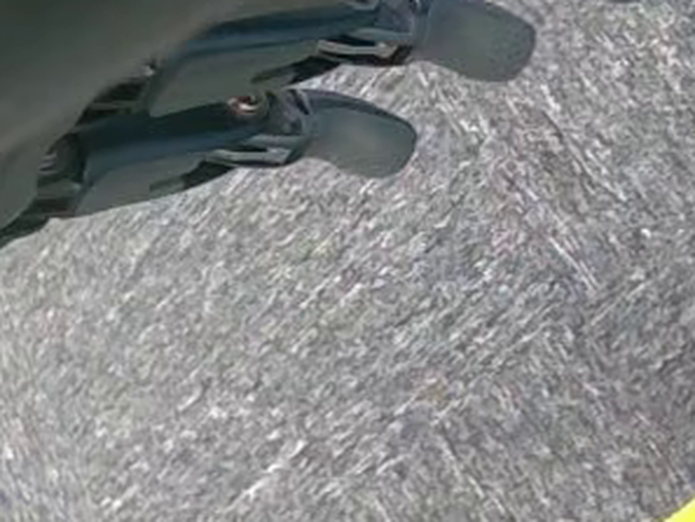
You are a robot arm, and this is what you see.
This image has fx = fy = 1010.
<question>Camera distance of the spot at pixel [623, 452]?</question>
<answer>About 21.0 inches from the camera.</answer>
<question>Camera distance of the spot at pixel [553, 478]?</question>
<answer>About 21.7 inches from the camera.</answer>
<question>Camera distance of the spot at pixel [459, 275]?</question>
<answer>About 23.6 inches from the camera.</answer>
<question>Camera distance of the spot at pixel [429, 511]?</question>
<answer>About 23.1 inches from the camera.</answer>
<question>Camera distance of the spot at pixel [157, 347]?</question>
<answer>About 27.8 inches from the camera.</answer>
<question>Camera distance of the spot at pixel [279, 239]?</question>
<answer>About 26.3 inches from the camera.</answer>
